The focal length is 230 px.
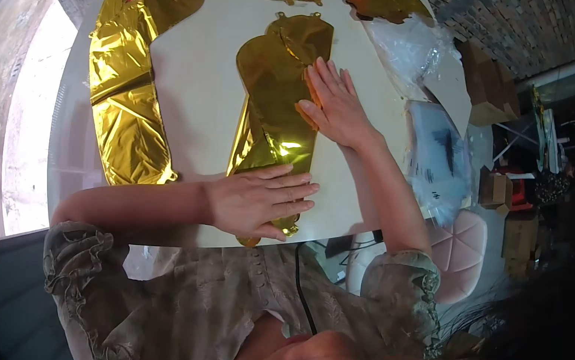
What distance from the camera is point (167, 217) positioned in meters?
0.26

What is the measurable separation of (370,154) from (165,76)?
1.146 feet

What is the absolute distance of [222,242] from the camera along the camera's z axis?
1.065 feet

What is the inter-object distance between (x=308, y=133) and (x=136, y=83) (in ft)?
0.99

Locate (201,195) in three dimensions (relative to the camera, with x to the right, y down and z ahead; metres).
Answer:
(-0.108, 0.021, 0.274)

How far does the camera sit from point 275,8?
1.152 ft

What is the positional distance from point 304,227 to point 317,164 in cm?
10.2

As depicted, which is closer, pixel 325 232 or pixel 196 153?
pixel 196 153

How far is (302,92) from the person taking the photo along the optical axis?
14.52 inches

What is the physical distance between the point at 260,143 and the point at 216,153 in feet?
0.22

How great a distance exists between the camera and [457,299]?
0.66 meters

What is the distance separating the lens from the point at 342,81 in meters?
0.38

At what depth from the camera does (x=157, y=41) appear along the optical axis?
0.966 feet

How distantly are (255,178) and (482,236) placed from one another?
93.9 cm

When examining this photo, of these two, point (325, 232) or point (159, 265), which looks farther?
point (159, 265)

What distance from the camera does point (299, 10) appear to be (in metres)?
0.37

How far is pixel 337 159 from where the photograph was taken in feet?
1.25

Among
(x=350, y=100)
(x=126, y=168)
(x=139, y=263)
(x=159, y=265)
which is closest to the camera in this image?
(x=126, y=168)

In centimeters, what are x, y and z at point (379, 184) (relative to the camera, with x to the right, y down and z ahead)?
(14.3, 0.9, 33.9)

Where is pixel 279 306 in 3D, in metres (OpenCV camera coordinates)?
(-0.011, 0.165, 0.266)

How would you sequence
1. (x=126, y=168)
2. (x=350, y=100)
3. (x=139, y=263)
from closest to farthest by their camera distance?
(x=126, y=168), (x=350, y=100), (x=139, y=263)

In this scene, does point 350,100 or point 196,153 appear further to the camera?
point 350,100

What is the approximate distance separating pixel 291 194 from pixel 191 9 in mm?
379
